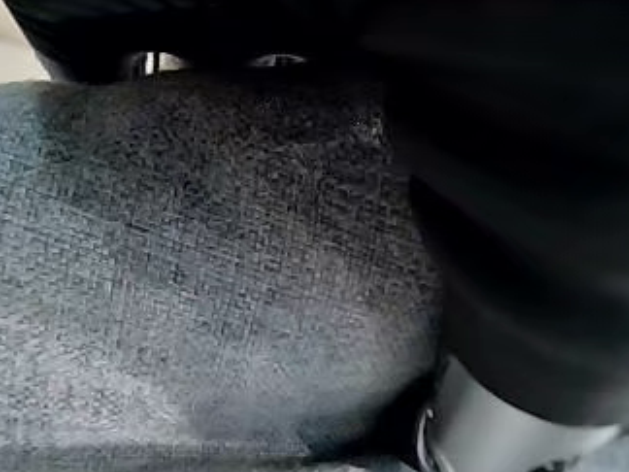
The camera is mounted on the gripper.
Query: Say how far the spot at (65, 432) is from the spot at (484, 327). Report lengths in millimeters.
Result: Approximately 56 mm.
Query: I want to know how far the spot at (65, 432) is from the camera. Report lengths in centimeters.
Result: Approximately 7.7 cm.
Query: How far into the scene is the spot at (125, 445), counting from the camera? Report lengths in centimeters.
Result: Approximately 7.9 cm.
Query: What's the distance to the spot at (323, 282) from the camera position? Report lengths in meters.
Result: Approximately 0.075 m.
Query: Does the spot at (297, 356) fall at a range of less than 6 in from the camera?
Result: Yes.
